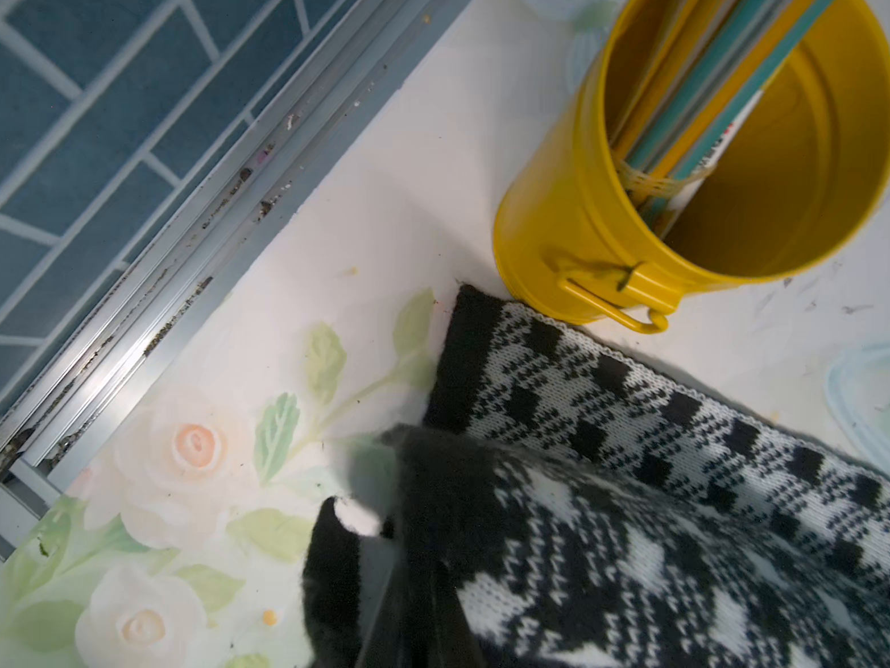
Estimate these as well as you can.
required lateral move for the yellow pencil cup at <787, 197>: Right.
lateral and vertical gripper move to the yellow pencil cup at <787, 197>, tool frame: Right by 0.134 m, up by 0.072 m.
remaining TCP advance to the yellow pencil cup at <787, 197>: 0.084 m.
